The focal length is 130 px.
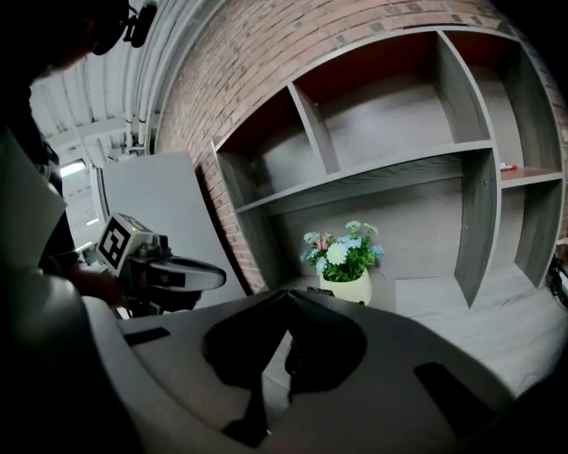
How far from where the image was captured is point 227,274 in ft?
2.533

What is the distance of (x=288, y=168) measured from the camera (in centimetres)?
41.4

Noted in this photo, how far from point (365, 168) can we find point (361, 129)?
0.569ft

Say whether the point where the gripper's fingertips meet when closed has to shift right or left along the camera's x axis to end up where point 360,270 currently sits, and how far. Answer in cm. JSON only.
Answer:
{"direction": "right", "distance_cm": 16.4}

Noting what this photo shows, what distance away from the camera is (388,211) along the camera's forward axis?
300 mm

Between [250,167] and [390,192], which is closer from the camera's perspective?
[390,192]

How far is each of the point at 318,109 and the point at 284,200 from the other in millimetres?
289

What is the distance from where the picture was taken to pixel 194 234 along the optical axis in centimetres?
64.7

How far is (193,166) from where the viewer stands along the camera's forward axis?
0.798m

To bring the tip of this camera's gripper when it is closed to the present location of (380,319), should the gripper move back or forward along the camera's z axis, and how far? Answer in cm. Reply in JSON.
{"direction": "back", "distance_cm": 6.0}

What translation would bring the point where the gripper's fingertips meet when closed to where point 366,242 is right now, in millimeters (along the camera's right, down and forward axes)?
(179, -17, 160)

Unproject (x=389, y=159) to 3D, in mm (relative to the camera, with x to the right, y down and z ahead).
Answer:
(154, -102, 164)

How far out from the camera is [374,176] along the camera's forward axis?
0.894 ft

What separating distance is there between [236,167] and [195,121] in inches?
24.81

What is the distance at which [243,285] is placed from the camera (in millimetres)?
987

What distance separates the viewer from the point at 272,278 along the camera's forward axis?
50.7 cm

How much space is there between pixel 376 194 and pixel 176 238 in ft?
2.774

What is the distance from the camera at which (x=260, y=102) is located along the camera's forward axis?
23.7 cm

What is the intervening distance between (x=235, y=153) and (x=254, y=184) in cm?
13.5

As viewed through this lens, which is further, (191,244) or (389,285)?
(191,244)

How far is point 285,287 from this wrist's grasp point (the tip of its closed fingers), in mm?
440

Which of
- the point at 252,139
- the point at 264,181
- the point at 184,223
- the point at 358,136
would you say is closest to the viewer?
the point at 358,136

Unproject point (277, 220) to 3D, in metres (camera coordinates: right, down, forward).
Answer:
(-0.040, -0.022, 0.519)

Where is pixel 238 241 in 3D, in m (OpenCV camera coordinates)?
(-0.295, 0.094, 0.774)

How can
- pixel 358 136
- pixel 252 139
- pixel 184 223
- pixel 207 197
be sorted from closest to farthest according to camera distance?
1. pixel 358 136
2. pixel 252 139
3. pixel 184 223
4. pixel 207 197

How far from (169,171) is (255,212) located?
0.567m

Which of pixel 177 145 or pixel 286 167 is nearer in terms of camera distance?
pixel 286 167
